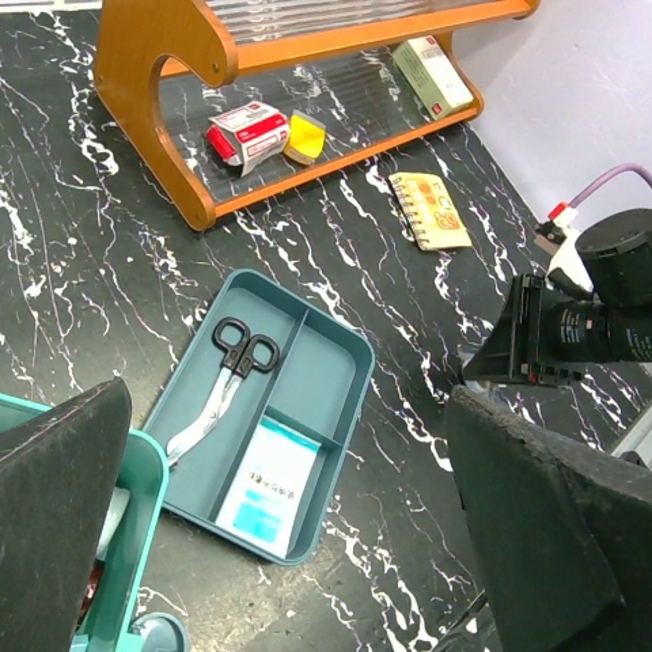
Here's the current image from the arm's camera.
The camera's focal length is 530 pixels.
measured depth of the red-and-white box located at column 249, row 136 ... 53 cm
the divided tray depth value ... 50 cm
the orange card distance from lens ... 64 cm
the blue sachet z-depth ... 43 cm
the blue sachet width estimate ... 6 cm
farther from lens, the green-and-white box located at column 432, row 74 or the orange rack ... the green-and-white box
